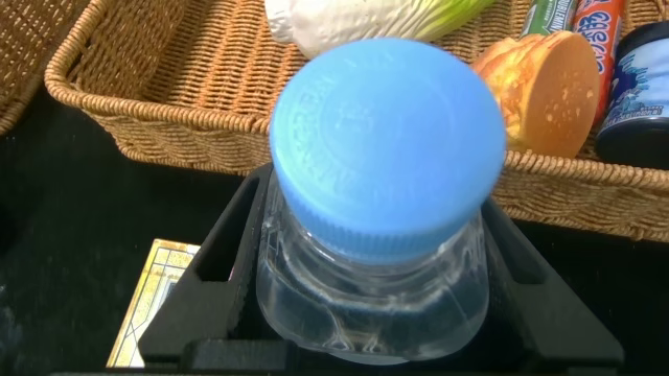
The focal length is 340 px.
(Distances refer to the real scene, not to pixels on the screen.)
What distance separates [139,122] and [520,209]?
8.92 inches

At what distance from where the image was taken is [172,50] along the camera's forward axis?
0.923 feet

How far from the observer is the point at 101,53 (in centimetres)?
22.1

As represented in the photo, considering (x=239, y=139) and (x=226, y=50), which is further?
(x=226, y=50)

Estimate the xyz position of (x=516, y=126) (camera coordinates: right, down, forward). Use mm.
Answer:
(92, -32, 167)

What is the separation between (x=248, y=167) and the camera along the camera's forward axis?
224 mm

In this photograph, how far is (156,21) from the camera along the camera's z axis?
26.3cm

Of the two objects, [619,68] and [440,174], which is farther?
[619,68]

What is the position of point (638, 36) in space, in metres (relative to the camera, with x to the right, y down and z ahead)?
(0.190, -0.096, 0.209)

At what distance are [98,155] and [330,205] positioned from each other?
10.06 inches

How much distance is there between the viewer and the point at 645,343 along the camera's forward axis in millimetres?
178

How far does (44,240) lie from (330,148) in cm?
25.1

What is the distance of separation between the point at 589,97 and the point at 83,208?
326mm

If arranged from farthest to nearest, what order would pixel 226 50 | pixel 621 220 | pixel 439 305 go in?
pixel 226 50 → pixel 621 220 → pixel 439 305

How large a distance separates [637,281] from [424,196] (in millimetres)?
205

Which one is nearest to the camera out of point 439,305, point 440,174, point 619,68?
point 440,174

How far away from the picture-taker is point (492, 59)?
0.180 metres

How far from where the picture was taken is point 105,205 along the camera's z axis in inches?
9.22

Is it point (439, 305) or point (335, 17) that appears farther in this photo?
point (335, 17)

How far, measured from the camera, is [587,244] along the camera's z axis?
0.661 ft

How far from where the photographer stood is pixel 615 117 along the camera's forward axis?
19.4cm

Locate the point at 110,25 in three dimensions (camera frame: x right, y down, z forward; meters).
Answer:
(-0.148, -0.111, 0.224)

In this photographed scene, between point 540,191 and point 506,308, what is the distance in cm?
11.7
